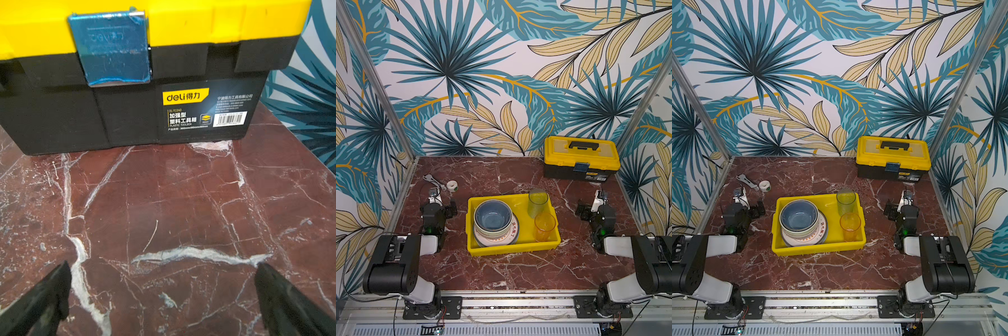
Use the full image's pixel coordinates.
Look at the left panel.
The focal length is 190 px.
end effector to the yellow-and-black toolbox at (x=100, y=72) axial (cm): 14.3
left or right from the fingertips to the yellow-and-black toolbox at (x=100, y=72): left
the yellow-and-black toolbox at (x=100, y=72) vert. offset from the gripper axis, wrist cam (cm): up: 7.9
